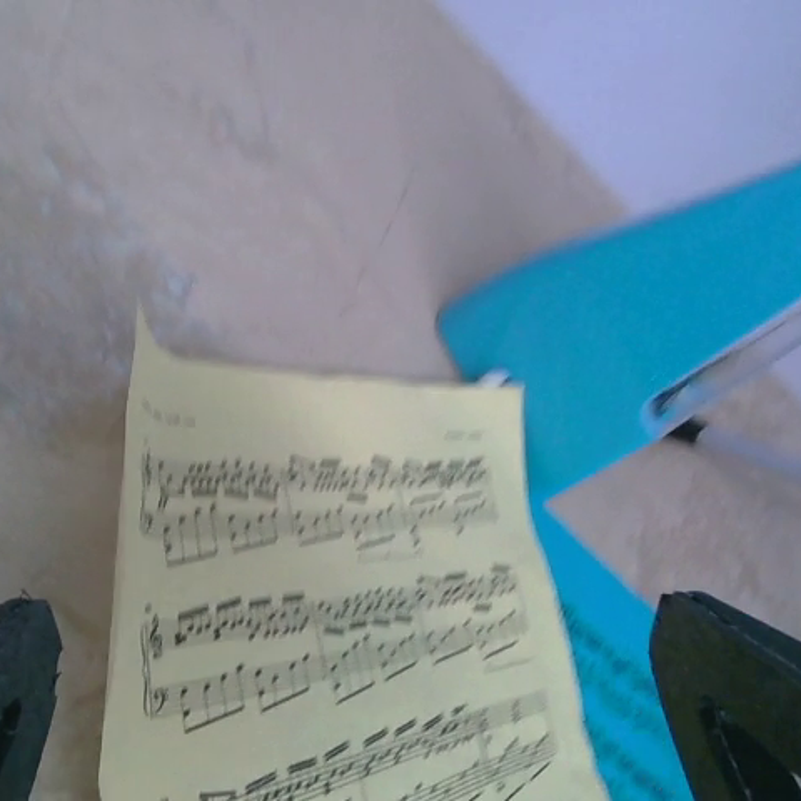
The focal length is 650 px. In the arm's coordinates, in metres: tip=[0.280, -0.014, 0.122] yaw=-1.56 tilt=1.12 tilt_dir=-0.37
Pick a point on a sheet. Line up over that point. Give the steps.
Sheet: at (336, 618)
Going straight down, the gripper lands at: (107, 705)
Error right in the image ≈ 0.072 m
Error up in the image ≈ 0.032 m
Image right, in the arm's axes = (cos(yaw), sin(yaw)) = (cos(-1.56), sin(-1.56)) = (0.011, -1.000)
Image up, in the arm's axes = (-sin(yaw), cos(yaw)) = (1.000, 0.011)
Move = error right * image right + error up * image up = 0.072 * (0.011, -1.000) + 0.032 * (1.000, 0.011) = (0.033, -0.072) m
New position = tip + move = (0.280, -0.014) + (0.033, -0.072) = (0.313, -0.086) m
Length of the move = sqrt(0.033^2 + (-0.072)^2) = 0.079 m
Lined up before the move (within 0.02 m)? 0.079 >= 0.02, so no
